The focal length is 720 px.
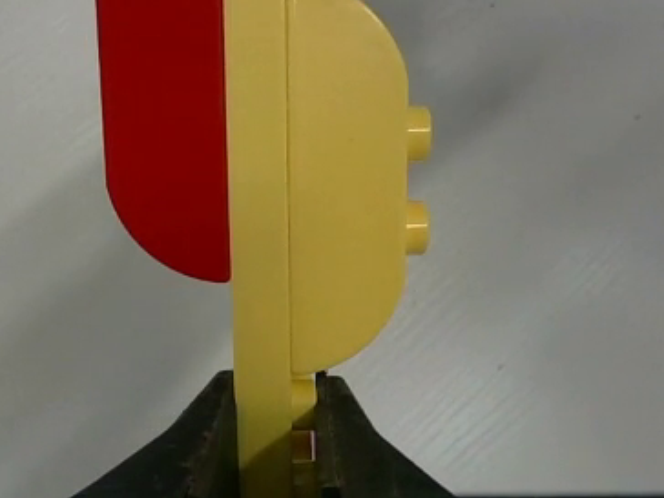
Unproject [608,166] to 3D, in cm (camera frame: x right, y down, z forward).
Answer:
(11.2, -3.3, 29.4)

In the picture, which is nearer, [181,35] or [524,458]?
[181,35]

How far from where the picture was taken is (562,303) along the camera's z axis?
28.6cm

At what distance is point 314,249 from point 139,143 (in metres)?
0.032

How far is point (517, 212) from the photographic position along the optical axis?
28.3cm

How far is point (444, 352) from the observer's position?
27.3 cm

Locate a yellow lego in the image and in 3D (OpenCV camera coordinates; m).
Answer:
[325, 190], at (-0.001, -0.009, 0.114)

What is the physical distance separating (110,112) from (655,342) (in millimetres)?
257

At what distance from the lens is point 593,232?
0.291 m

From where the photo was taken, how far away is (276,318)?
4.57 inches

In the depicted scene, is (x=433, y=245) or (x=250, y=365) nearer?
(x=250, y=365)

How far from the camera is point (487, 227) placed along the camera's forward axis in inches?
11.01

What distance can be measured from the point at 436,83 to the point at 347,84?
17.2 centimetres

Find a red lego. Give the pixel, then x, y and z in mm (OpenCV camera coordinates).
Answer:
(163, 81), at (-26, -26, 111)

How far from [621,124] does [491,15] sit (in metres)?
0.070

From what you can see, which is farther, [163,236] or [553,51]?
[553,51]

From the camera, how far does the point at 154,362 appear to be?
0.246 m

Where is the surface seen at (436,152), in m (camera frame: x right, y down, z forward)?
(0.040, -0.036, 0.276)

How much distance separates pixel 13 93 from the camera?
0.239 m
